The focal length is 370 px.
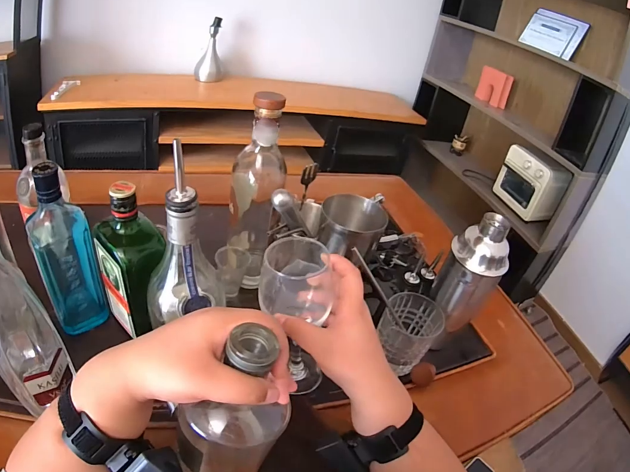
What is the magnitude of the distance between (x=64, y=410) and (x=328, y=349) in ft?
0.76

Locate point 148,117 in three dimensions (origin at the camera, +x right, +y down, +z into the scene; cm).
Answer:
(-67.4, -46.6, 131.6)

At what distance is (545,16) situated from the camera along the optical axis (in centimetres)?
136.3

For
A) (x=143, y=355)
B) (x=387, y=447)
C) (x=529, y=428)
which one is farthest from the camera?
(x=529, y=428)

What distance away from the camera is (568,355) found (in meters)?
1.53

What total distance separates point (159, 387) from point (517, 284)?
5.953 ft

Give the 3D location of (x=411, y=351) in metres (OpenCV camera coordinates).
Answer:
(0.126, 0.156, 0.462)

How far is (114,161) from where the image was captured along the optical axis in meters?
1.35

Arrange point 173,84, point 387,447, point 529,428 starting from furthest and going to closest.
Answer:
point 173,84 > point 529,428 > point 387,447

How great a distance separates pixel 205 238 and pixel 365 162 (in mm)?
1327

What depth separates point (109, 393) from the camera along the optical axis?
0.21m

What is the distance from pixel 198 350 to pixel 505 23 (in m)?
2.17

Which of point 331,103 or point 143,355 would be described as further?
point 331,103

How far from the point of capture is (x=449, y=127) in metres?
2.07

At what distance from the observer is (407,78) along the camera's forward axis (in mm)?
1914

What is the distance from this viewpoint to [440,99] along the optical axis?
6.531 ft

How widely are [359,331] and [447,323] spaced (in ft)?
0.75

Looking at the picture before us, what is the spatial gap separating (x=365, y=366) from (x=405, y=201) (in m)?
0.68

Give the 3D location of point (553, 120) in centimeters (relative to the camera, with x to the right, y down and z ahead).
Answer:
(133.4, -60.3, 165.5)

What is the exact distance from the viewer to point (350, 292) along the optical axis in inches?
13.95

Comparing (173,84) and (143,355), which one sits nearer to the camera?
(143,355)

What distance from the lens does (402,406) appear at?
330 mm
